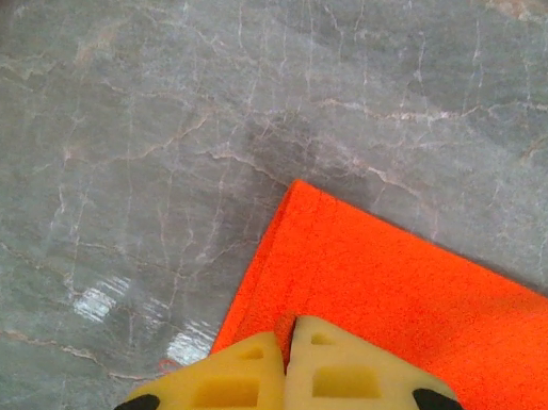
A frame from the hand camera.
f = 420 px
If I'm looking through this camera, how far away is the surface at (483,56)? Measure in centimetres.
Estimated at 16.3 cm.
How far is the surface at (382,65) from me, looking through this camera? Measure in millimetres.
It's 164 mm away.
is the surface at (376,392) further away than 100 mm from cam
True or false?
False
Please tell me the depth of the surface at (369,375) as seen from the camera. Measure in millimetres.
Looks like 71 mm.
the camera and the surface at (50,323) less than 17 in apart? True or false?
True
